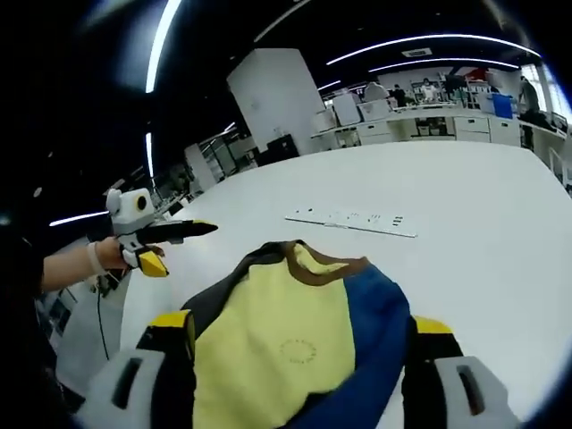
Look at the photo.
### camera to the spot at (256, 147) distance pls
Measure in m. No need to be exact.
3.10 meters

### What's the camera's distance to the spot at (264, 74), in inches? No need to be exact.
81 inches

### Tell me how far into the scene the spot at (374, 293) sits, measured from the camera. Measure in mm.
171 millimeters

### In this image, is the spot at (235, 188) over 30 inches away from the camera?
yes

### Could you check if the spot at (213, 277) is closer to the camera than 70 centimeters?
yes

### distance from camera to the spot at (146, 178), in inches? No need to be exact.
159 inches

